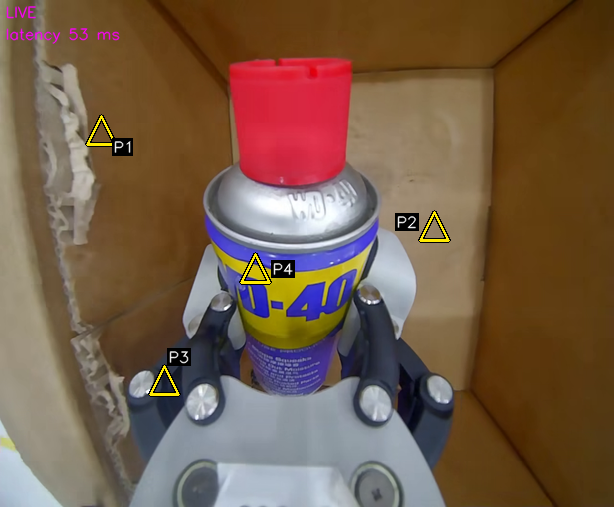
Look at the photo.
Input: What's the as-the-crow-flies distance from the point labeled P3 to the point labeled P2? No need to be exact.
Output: 8 inches
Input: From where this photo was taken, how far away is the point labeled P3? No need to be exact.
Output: 3 inches
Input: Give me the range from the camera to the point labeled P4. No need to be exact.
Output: 3 inches
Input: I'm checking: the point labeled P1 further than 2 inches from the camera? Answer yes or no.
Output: yes
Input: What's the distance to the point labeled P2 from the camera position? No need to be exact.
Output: 8 inches
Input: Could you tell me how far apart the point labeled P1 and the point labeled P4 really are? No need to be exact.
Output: 3 inches
